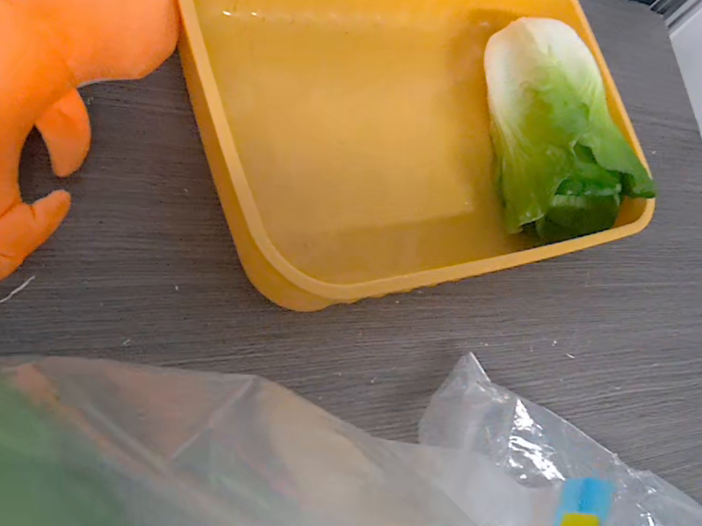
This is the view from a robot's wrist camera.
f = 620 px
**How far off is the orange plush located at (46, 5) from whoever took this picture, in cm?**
Estimated at 32.0 centimeters.

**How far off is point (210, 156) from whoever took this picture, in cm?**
Estimated at 37.5 centimeters.

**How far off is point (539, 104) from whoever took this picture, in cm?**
Estimated at 45.3 centimeters.

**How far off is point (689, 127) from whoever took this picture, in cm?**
Estimated at 69.6 centimeters.

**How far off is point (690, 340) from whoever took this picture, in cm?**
Estimated at 56.5 centimeters.

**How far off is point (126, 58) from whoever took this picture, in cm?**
Estimated at 36.0 centimeters.

